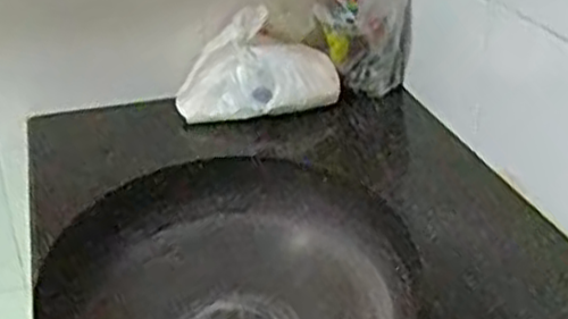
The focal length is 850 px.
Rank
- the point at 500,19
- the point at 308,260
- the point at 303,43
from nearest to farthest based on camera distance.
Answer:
the point at 308,260 → the point at 500,19 → the point at 303,43

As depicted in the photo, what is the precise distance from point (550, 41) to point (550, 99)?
0.081m

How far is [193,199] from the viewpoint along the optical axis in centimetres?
81.9

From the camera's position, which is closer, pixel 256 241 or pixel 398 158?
pixel 256 241

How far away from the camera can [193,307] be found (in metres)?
0.791

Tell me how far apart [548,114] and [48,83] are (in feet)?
2.549

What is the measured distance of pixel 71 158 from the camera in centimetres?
116.7

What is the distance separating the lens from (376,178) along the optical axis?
4.157ft

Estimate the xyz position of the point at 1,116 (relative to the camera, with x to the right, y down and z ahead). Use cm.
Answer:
(-43.1, -6.6, 129.6)

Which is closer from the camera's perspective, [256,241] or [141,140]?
[256,241]

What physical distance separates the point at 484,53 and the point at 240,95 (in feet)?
1.089

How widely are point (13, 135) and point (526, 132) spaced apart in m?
0.759

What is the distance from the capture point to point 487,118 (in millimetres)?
1182

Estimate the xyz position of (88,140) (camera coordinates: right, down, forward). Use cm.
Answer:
(-27.2, -2.7, 118.0)

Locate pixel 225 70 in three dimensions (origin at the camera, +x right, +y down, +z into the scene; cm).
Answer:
(-7.9, -12.0, 115.8)

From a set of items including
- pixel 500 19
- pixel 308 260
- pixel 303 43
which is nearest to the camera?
pixel 308 260

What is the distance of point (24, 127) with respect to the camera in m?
1.221

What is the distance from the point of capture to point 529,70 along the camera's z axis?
1.131 meters

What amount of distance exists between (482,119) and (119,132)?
505mm

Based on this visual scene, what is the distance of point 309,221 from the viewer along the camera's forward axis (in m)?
0.814

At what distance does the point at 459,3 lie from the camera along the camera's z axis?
113.9cm

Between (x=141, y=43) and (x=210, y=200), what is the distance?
72.5 cm

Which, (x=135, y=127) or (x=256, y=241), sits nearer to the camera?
(x=256, y=241)
